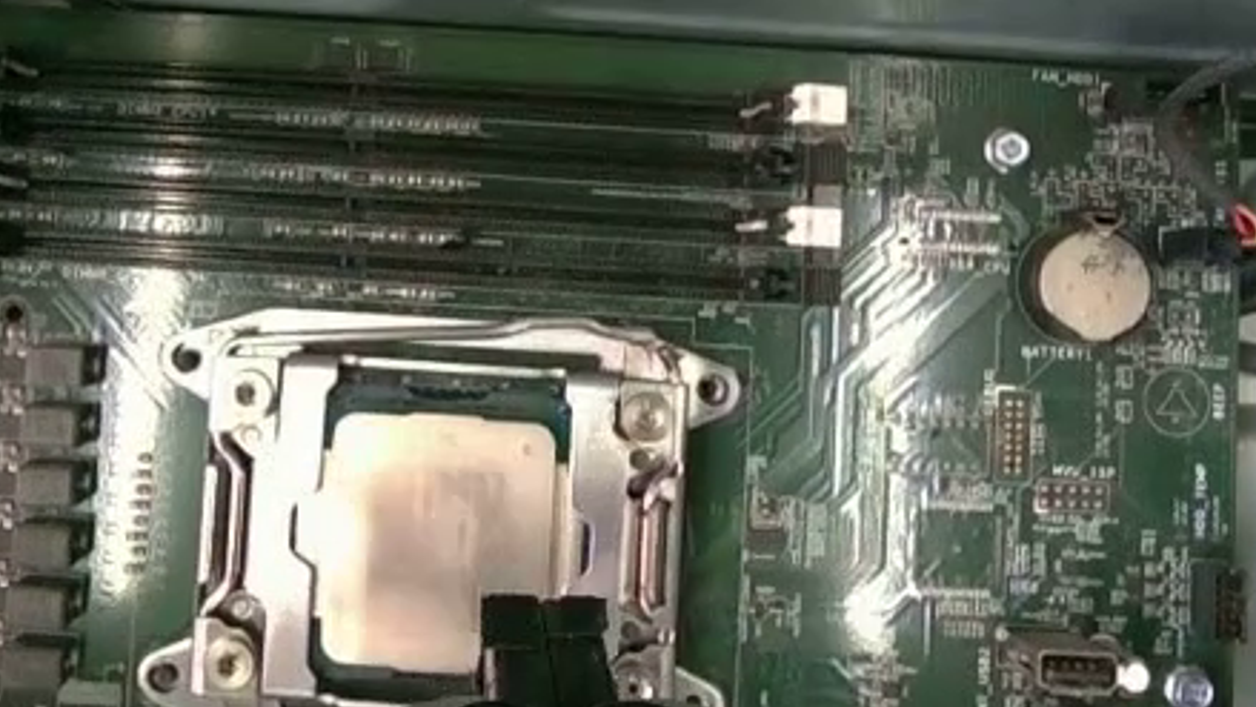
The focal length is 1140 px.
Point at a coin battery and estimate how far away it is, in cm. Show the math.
Location: (1085, 276)
Opposite edges: (1039, 236), (1134, 331)
Apparent span = √((1134 - 1039)² + (331 - 236)²) = 134 px
Real span ≈ 2.3 cm
Distance from the camera = focal length × real span / apparent span = 1140 × 2.3 / 134 = 19.6 cm
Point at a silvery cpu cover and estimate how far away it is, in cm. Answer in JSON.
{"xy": [648, 482], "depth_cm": 19.6}
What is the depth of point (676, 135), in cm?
20.3
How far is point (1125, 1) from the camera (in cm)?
17.3
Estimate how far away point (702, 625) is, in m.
0.200
